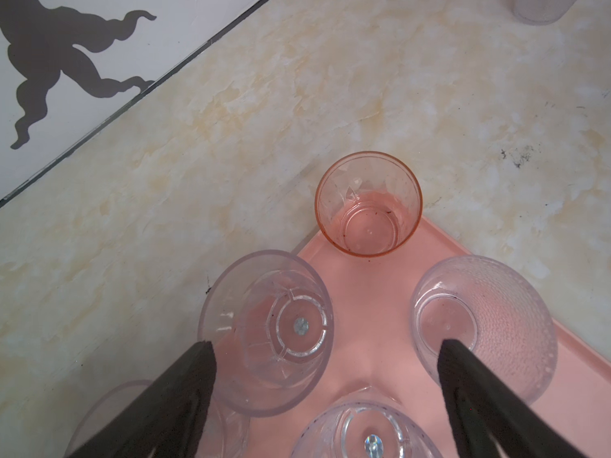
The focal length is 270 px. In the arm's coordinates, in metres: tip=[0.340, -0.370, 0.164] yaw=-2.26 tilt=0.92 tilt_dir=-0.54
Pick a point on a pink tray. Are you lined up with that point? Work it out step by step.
Pink tray: pixel (595, 406)
Going straight down, the gripper lands at: (356, 347)
Offset right in the picture: about 0.160 m
Offset up in the picture: about -0.035 m
Picture right, in the arm's axes = (cos(yaw), sin(yaw)) = (cos(-2.26), sin(-2.26)) = (-0.636, -0.772)
Picture up, in the arm's axes = (-sin(yaw), cos(yaw)) = (0.772, -0.636)
Move = offset right * picture right + offset up * picture up = 0.160 * (-0.636, -0.772) + (-0.035) * (0.772, -0.636) = (-0.129, -0.101) m
Target = tip + move = (0.340, -0.370) + (-0.129, -0.101) = (0.211, -0.471) m
Distance to move = sqrt((-0.129)^2 + (-0.101)^2) = 0.164 m
Lined up (within 0.02 m)? 0.164 >= 0.02, so no
